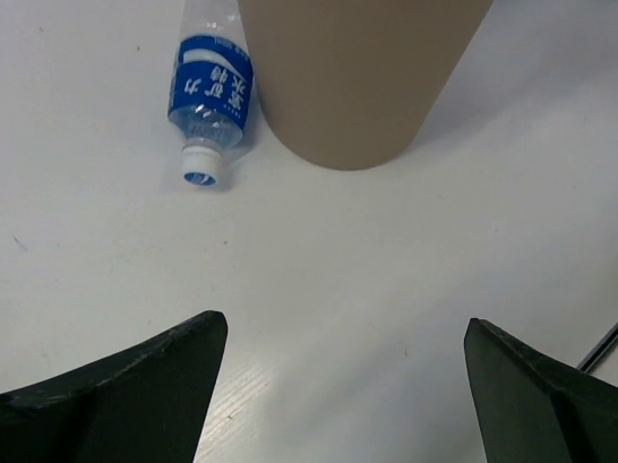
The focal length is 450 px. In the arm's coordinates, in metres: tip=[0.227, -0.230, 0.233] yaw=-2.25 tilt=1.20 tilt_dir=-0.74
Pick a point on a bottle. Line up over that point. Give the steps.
Bottle: pixel (211, 85)
Going straight down, the gripper lands at: (312, 379)
Gap right in the image ≈ -0.095 m
Gap up in the image ≈ 0.223 m
Image right, in the arm's axes = (cos(yaw), sin(yaw)) = (cos(-2.25), sin(-2.25)) = (-0.628, -0.778)
Image up, in the arm's axes = (-sin(yaw), cos(yaw)) = (0.778, -0.628)
Move = gap right × image right + gap up × image up = -0.095 × (-0.628, -0.778) + 0.223 × (0.778, -0.628) = (0.233, -0.066) m
Goal = tip + move = (0.227, -0.230) + (0.233, -0.066) = (0.460, -0.296) m
Distance to move = √(0.233² + (-0.066)²) = 0.242 m
Lined up before moving (within 0.02 m)? 0.242 ≥ 0.02, so no
